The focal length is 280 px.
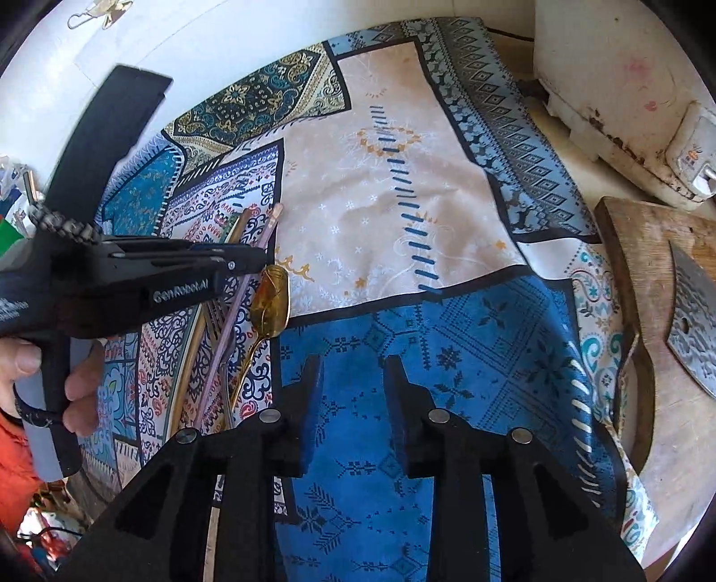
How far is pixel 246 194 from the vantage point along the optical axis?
0.766ft

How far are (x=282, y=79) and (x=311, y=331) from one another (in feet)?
0.92

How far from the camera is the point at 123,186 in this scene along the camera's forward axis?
321 mm

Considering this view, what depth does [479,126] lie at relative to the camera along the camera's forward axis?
0.628 feet

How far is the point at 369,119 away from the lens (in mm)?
226

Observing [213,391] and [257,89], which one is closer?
[213,391]

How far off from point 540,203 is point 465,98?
144mm

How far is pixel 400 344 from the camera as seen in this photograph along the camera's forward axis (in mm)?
152

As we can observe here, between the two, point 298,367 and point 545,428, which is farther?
point 298,367

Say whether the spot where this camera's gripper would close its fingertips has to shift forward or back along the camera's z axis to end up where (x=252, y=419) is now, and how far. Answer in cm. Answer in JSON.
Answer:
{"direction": "back", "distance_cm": 5.3}

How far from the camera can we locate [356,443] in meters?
0.14

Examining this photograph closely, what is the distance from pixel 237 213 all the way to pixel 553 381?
0.879 ft

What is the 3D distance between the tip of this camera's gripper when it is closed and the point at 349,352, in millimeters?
31

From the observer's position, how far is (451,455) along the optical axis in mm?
61

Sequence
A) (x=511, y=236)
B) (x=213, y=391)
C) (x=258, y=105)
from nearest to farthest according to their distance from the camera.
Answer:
(x=511, y=236) < (x=213, y=391) < (x=258, y=105)

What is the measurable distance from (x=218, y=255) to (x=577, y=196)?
0.829 ft

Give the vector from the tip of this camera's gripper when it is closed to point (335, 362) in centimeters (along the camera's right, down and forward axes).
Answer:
(-0.9, 0.3, 3.1)

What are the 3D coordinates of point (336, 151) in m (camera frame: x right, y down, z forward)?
(-0.012, -0.126, 0.217)

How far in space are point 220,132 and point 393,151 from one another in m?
0.25

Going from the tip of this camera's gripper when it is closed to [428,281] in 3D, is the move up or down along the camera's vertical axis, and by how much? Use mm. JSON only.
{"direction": "up", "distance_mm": 45}

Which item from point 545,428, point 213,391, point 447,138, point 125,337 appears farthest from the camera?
point 125,337

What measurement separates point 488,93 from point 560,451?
295 millimetres

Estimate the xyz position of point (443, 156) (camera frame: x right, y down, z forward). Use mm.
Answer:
(71, -106, 182)

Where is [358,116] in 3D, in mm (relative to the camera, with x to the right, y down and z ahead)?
(9, -177, 232)

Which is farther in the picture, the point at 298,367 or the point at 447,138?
the point at 447,138

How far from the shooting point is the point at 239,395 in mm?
169

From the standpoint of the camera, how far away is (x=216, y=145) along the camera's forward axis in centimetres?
29.3
